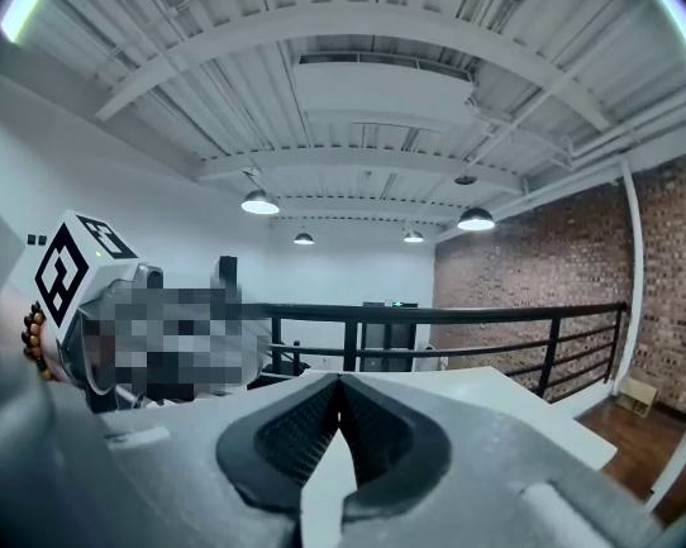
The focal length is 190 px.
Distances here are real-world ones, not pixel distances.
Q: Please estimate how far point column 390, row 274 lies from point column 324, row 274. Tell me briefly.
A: 2.06 metres
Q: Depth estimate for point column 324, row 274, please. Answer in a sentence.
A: Its depth is about 5.88 metres.
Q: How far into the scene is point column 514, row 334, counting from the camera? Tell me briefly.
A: About 2.56 metres from the camera.
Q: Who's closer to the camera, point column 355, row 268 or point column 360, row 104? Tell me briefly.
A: point column 360, row 104
